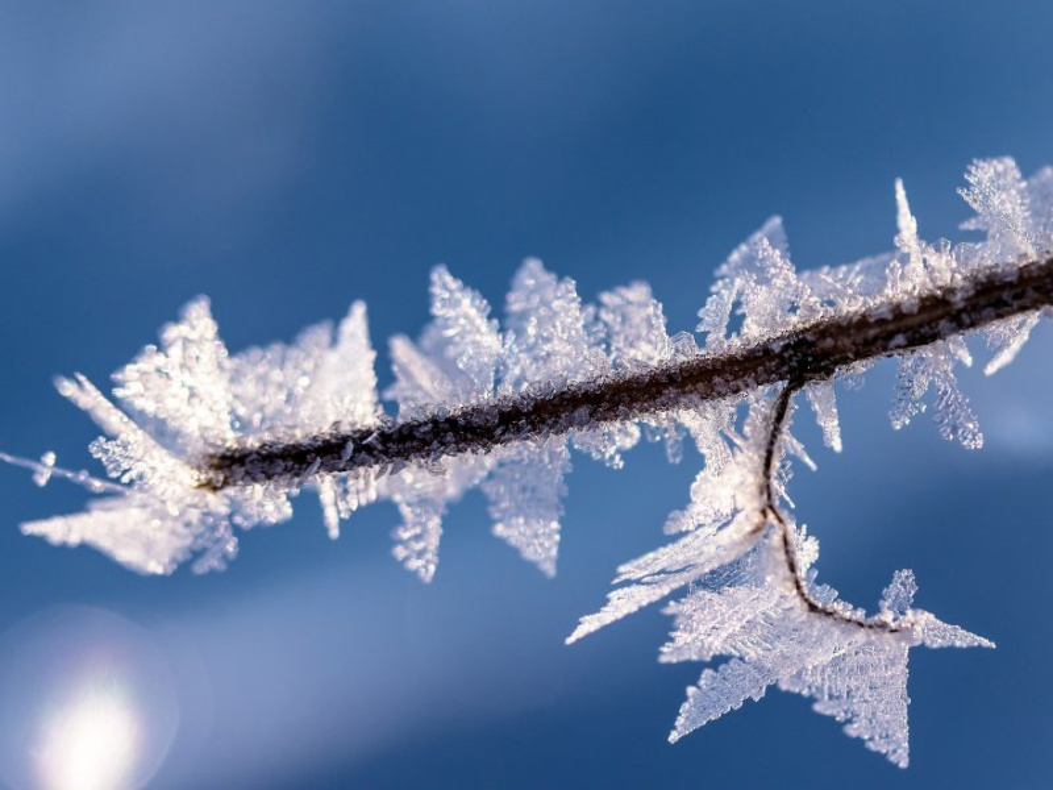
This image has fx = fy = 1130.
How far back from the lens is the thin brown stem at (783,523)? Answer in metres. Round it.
The depth is 0.07 m.
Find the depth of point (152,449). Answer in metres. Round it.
Somewhere near 0.07 m.
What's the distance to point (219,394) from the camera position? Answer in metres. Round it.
Depth: 0.07 m.
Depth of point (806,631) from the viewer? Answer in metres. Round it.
0.08 m from the camera.
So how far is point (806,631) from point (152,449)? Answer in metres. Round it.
About 0.04 m, straight-line.
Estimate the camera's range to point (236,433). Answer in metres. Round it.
Depth: 0.07 m.
